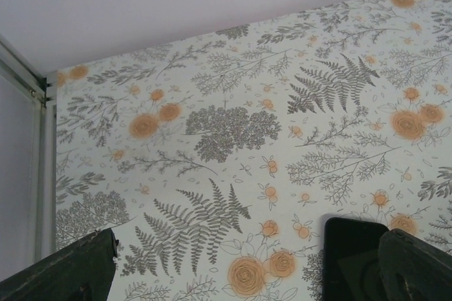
Compared with the fingertips, the phone sits off to the side by 11.3 centimetres to the right.
From the viewpoint of this photo, the phone is 28.8 centimetres away.
In the wrist camera frame, the gripper points at the phone by going down.
